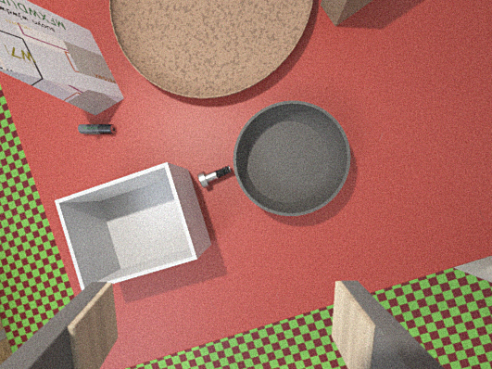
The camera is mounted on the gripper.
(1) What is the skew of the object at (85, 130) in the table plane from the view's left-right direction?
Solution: 2 degrees.
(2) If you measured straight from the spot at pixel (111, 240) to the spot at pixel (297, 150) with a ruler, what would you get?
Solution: 29.3 centimeters.
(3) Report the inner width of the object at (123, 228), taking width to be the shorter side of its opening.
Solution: 10.4 centimeters.
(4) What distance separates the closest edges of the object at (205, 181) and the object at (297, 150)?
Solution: 1.2 centimeters.
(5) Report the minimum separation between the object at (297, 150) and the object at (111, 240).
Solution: 6.5 centimeters.
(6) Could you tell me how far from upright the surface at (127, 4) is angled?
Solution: 69 degrees.
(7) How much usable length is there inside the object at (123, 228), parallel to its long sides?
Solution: 13.5 centimeters.
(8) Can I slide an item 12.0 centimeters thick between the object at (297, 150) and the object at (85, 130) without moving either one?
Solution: Yes.
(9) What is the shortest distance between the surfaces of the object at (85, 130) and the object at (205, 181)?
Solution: 14.0 centimeters.
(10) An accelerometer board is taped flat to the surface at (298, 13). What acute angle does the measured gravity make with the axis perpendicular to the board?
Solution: 25 degrees.
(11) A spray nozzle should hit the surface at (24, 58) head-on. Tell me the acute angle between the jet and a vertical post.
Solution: 72 degrees.
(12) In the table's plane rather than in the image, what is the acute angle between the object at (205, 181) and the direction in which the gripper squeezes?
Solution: 22 degrees.
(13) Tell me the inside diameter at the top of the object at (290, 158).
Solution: 13.1 centimeters.
